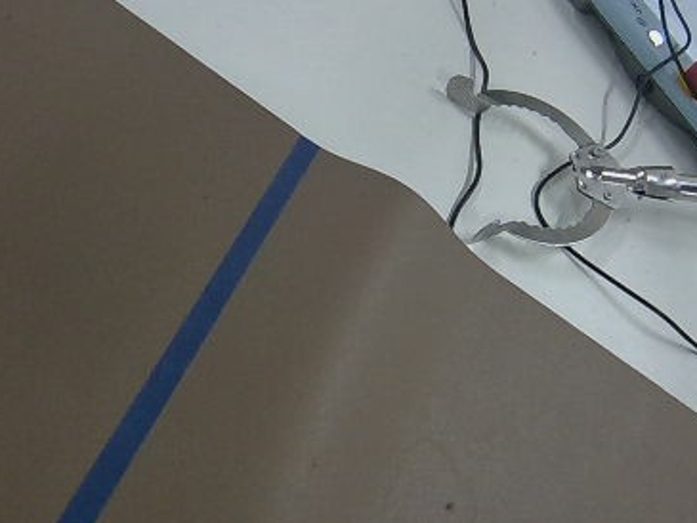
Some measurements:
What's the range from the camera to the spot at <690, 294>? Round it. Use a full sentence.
Measured from the camera, the spot at <690, 294> is 26 in away.
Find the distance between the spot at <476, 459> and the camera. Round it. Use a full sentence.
In this image, the depth of the spot at <476, 459> is roughly 14 in.
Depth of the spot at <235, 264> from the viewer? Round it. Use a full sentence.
The image puts the spot at <235, 264> at a depth of 14 in.
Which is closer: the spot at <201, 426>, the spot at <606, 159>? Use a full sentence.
Between the spot at <201, 426> and the spot at <606, 159>, the one that comes first in depth is the spot at <201, 426>.
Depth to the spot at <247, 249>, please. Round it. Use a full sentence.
From where the picture was taken, the spot at <247, 249> is about 14 in away.
